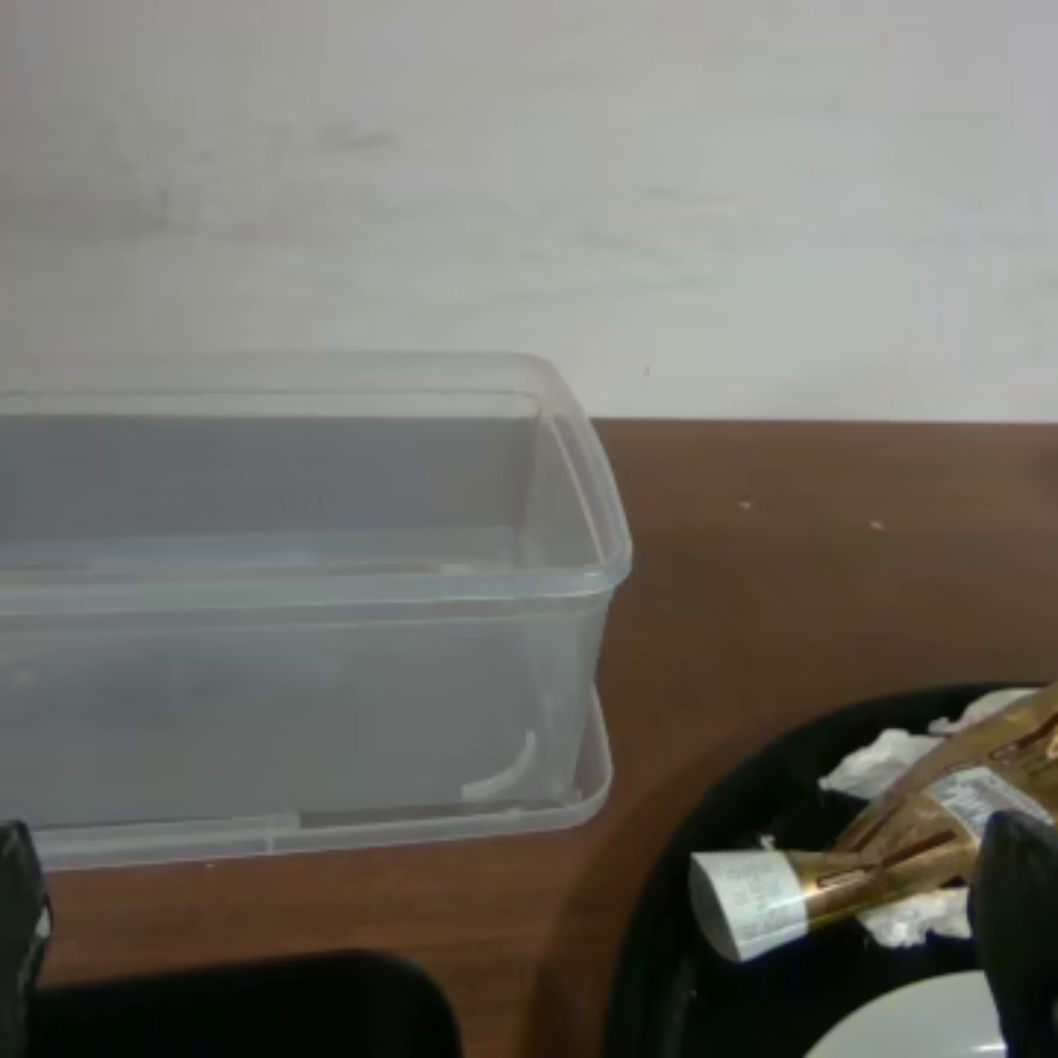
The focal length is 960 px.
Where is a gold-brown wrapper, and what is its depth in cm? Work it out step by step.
Location: (1033, 762)
Edge pixels: (905, 773), (955, 876)
Span in pixels = sqrt((955 - 905)**2 + (876 - 773)**2) = 114 px
Actual span ~ 3.5 cm
Depth = focal length * actual span / span in pixels = 960 * 3.5 / 114 = 29.5 cm
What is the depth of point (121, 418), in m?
0.425
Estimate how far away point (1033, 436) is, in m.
0.654
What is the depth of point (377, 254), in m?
0.577
